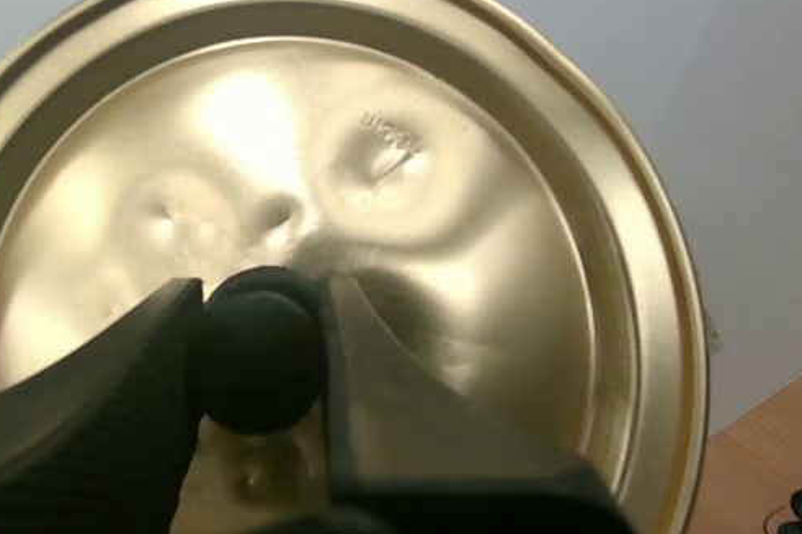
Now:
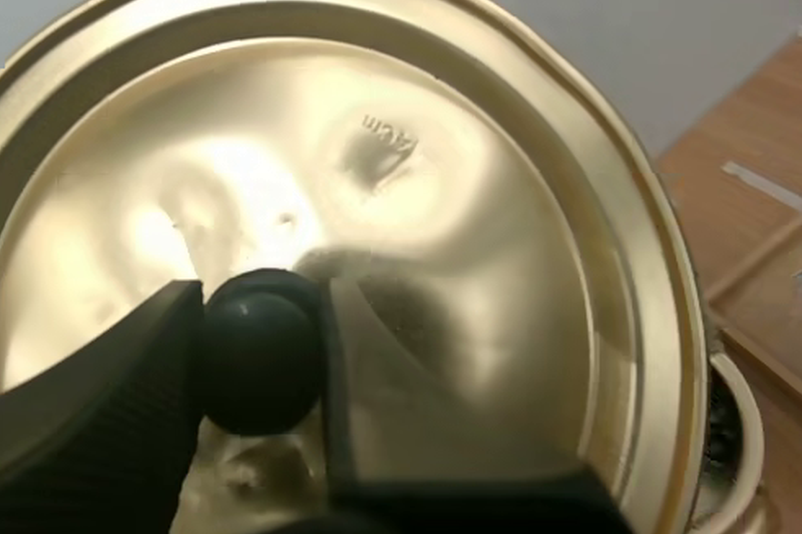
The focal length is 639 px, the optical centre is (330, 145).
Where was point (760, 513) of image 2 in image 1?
out of view
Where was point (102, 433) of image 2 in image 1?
on the gripper
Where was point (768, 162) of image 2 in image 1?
out of view
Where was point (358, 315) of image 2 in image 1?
on the gripper
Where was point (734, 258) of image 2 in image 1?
out of view
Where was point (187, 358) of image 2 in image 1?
on the gripper
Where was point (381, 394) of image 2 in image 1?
on the gripper
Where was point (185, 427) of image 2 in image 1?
on the gripper
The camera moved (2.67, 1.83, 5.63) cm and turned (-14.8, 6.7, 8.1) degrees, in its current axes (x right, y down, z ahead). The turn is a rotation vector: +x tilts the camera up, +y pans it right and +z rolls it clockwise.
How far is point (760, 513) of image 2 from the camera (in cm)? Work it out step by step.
Match in image 1: out of view, so can't triangulate
Depth ≈ 34.6 cm
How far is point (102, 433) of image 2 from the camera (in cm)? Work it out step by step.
Match in image 1: it moves with the camera, so can't triangulate
Depth ≈ 7.4 cm
